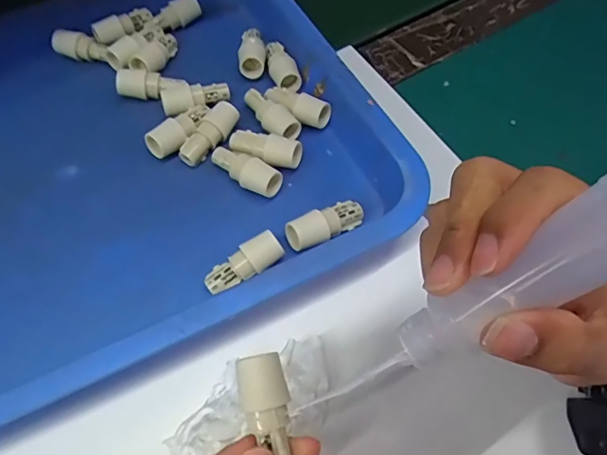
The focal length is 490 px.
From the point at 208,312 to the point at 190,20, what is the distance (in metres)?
0.294

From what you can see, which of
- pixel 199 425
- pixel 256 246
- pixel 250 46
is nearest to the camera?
pixel 199 425

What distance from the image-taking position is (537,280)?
16.1 centimetres

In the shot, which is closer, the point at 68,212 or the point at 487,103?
the point at 68,212

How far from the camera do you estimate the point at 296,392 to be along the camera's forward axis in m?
0.292

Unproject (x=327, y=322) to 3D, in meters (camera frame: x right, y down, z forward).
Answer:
(0.016, 0.063, 0.325)

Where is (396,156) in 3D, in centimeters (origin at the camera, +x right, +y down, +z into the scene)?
(6.3, -4.8, 33.1)

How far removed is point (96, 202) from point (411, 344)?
26.1cm

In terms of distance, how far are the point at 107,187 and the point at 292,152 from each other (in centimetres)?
13.8

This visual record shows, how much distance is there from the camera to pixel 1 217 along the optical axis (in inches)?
13.79

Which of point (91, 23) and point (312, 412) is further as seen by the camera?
point (91, 23)

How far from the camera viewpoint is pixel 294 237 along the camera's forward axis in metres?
0.321

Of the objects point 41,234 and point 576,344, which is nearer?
point 576,344

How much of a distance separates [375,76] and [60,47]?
0.902ft

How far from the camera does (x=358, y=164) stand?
0.368 m

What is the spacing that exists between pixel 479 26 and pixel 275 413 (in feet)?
1.320

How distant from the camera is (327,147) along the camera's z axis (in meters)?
0.380

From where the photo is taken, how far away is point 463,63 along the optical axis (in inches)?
16.94

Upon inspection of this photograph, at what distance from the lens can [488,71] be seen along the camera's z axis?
43.2cm

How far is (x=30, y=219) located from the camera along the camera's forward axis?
0.348m

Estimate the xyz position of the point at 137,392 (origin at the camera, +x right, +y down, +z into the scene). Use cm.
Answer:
(-10.2, 10.1, 29.9)

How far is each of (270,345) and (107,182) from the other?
169mm

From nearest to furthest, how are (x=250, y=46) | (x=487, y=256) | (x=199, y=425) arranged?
(x=487, y=256) → (x=199, y=425) → (x=250, y=46)
